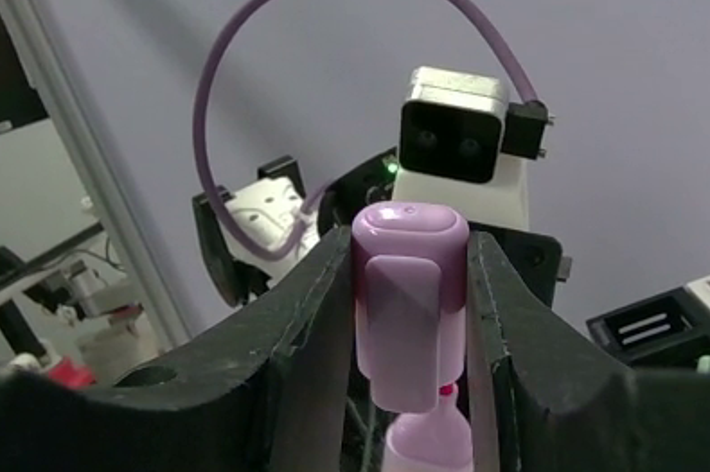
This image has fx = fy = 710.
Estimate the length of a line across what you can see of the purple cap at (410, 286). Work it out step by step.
Real size ~ 4.6 cm
Edges: (410, 203), (410, 411)
Size in pixels = 411 - 203 = 208 px
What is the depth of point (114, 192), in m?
0.783
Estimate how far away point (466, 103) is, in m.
0.279
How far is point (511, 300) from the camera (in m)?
0.103
